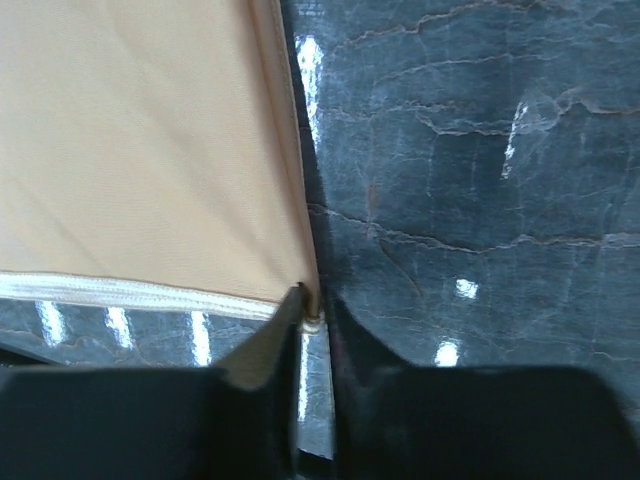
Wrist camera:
Q1. how much to nudge the hand left or right for the peach-orange napkin at pixel 140,151
A. left 0.069 metres B. right 0.069 metres
A1. A

Q2. After going 0.07 metres forward, am I still short of the peach-orange napkin at pixel 140,151?
A. No B. Yes
A2. A

